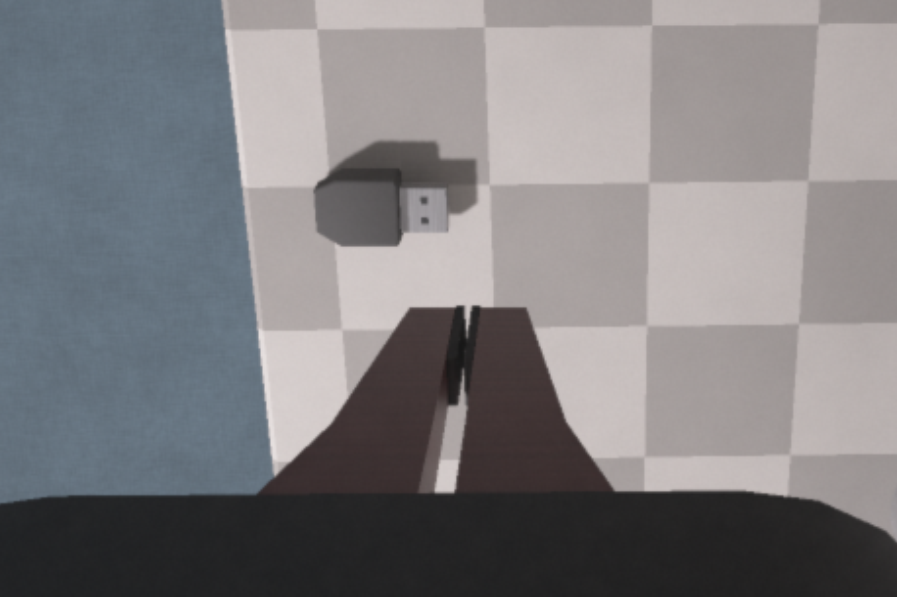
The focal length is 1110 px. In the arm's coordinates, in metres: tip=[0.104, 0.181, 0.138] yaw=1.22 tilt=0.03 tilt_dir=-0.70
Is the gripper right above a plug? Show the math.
Plug: at (378, 206)
Going straight down, the gripper lands at: (509, 74)
Gap right in the image ≈ -0.031 m
Gap up in the image ≈ -0.031 m
Image right, in the arm's axes = (cos(yaw), sin(yaw)) = (cos(1.22), sin(1.22)) = (0.344, 0.939)
Image up, in the arm's axes = (-sin(yaw), cos(yaw)) = (-0.939, 0.344)
Move = gap right * image right + gap up * image up = -0.031 * (0.344, 0.939) + (-0.031) * (-0.939, 0.344) = (0.018, -0.040) m
Goal = tip + move = (0.104, 0.181) + (0.018, -0.040) = (0.122, 0.141) m
Distance to move = sqrt(0.018^2 + (-0.040)^2) = 0.044 m
Lined up (within 0.02 m)? 0.044 >= 0.02, so no
